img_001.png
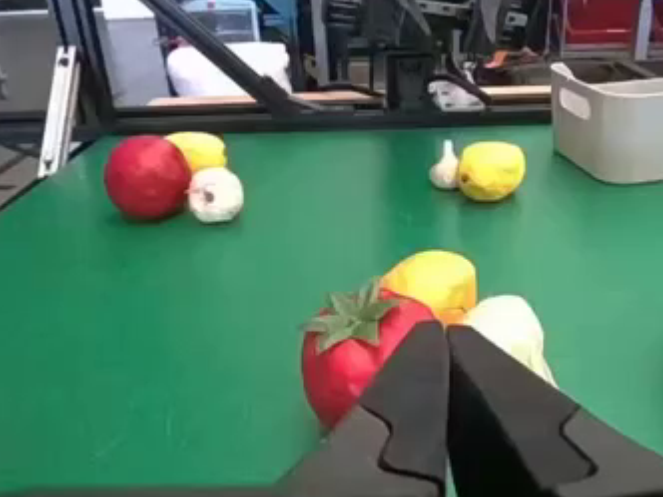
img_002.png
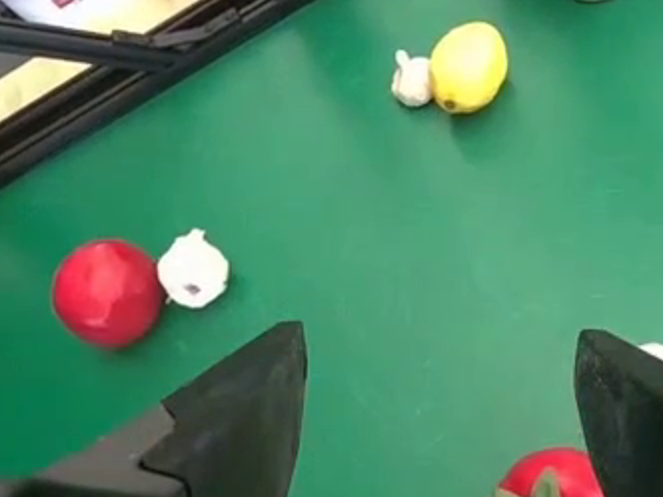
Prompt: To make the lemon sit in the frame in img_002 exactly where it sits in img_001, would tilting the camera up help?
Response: yes

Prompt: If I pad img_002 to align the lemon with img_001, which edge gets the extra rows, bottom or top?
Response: top

